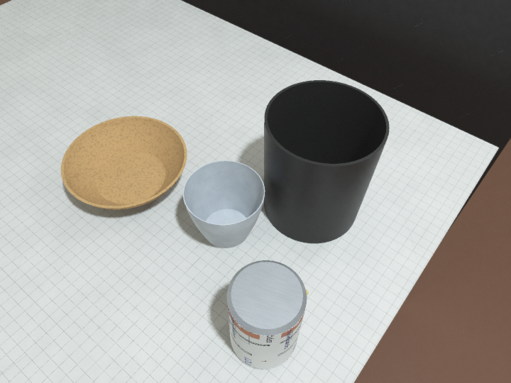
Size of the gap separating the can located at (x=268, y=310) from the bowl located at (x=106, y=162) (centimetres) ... 17.1 cm
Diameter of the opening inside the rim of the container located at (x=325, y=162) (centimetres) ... 13.0 cm
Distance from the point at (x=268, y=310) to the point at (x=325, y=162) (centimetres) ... 28.5 cm
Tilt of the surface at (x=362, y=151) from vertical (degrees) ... 2 deg
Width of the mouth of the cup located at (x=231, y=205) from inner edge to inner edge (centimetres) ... 9.3 cm
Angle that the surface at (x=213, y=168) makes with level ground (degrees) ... 84 deg
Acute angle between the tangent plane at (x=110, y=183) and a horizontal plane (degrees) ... 0 deg
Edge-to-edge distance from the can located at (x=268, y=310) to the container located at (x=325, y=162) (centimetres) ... 9.1 cm
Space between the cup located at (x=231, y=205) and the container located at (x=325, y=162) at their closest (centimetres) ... 0.7 cm
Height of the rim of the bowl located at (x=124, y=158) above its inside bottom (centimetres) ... 3.9 cm
